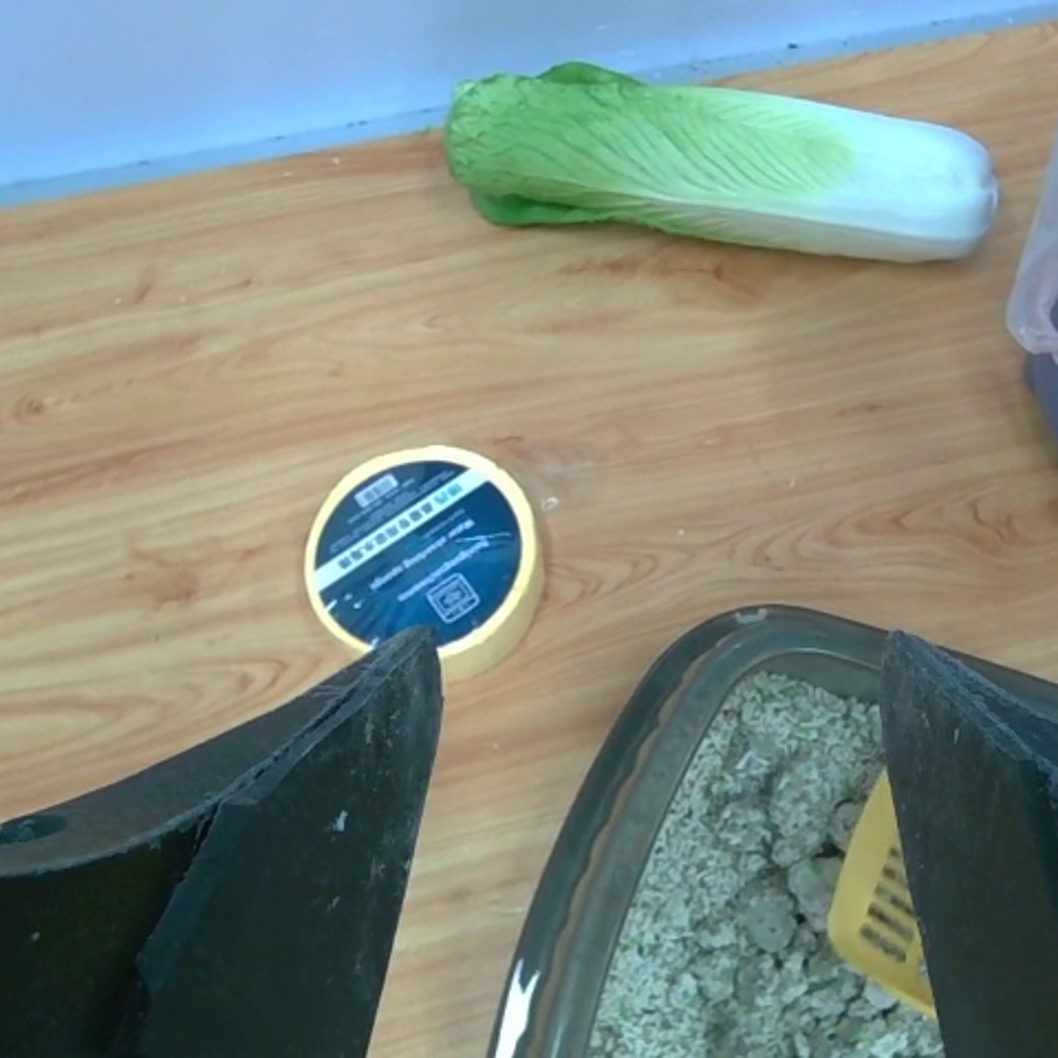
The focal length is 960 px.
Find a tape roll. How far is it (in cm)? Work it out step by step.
Position in the image: (426, 556)
Opposite edges: (313, 529), (544, 585)
Size in the image = √((544 − 313)² + (585 − 529)²) = 238 px
True size ≈ 11.0 cm
Distance from the camera = focal length × true size ÷ size in the image = 960 × 11.0 ÷ 238 = 44.4 cm
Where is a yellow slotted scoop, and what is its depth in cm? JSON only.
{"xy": [873, 931], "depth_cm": 36.2}
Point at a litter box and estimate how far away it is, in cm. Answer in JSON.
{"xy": [790, 640], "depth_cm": 34.0}
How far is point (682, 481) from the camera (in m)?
0.493
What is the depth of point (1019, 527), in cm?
48.2
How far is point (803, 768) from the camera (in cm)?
40.3
